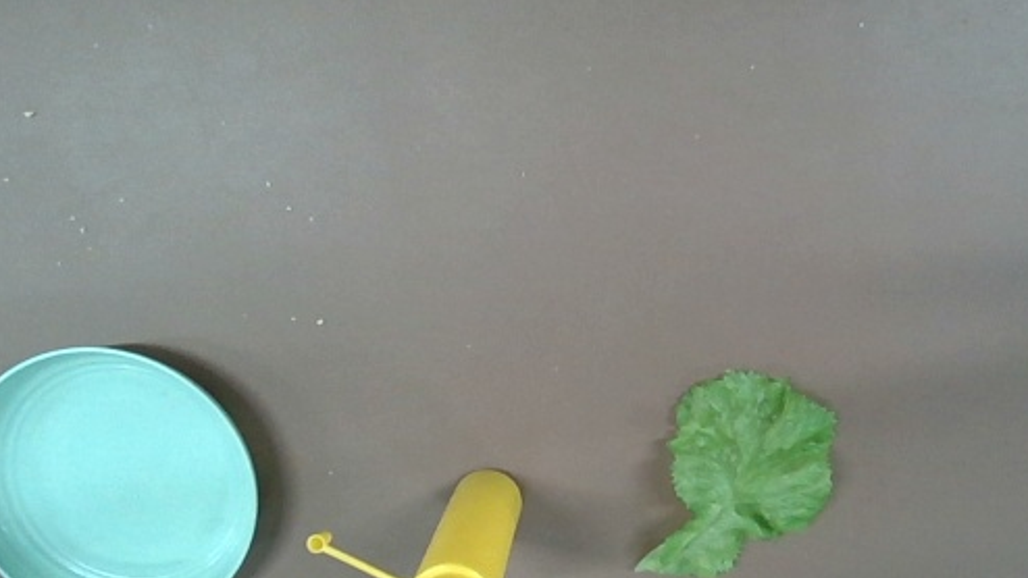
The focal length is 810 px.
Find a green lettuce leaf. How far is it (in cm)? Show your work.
Position in the image: (754, 468)
Edge pixels: (724, 572), (771, 376)
Size in the image = √((771 − 724)² + (572 − 376)²) = 202 px
True size ≈ 14.4 cm
Distance from the camera = focal length × true size / size in the image = 810 × 14.4 / 202 = 57.7 cm
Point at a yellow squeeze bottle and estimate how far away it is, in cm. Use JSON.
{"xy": [465, 556], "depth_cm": 43.6}
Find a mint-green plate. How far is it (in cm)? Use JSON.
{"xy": [107, 485], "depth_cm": 55.3}
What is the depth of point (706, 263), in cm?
53.1
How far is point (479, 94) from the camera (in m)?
0.51
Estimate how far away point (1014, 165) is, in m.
0.52
